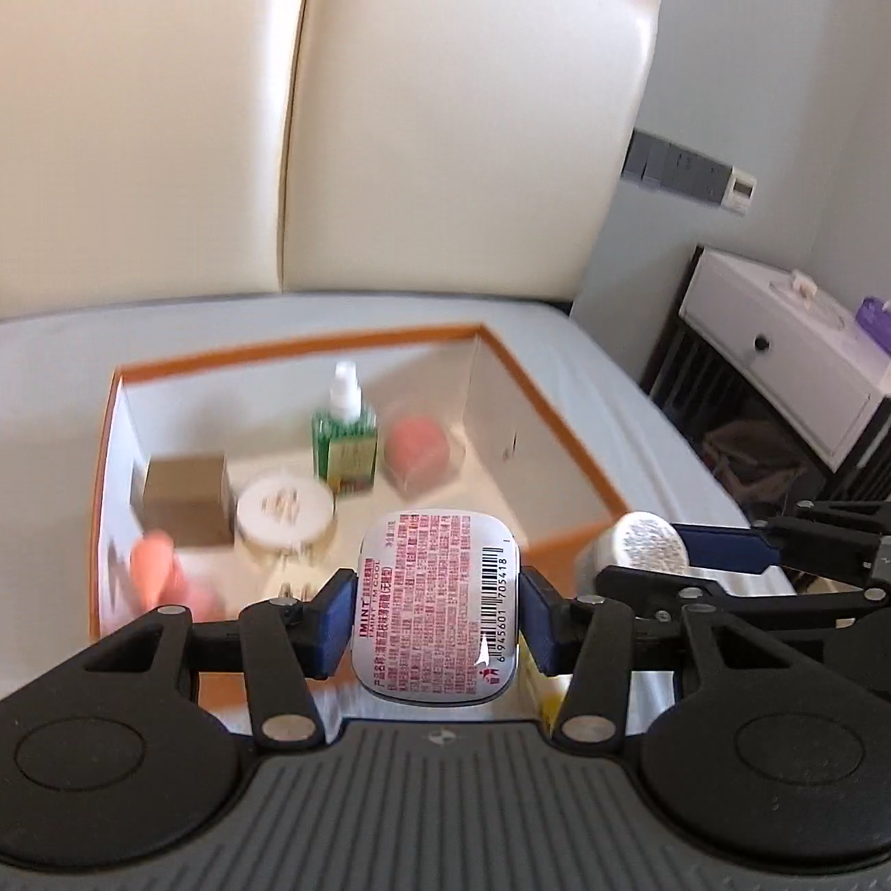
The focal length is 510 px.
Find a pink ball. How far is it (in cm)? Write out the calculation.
Location: (415, 446)
Endpoints: (419, 414), (419, 494)
Span in the image = 494 - 414 = 80 px
Physical span ≈ 6.2 cm
Distance from the camera = focal length * physical span / span in the image = 510 * 6.2 / 80 = 39.5 cm
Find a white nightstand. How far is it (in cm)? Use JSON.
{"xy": [809, 357], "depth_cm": 61.2}
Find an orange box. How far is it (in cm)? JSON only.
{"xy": [559, 439], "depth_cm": 33.0}
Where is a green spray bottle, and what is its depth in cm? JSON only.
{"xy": [347, 439], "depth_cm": 35.2}
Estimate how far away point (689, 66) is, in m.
0.57
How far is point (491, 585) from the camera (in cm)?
13.3
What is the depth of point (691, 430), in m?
1.13
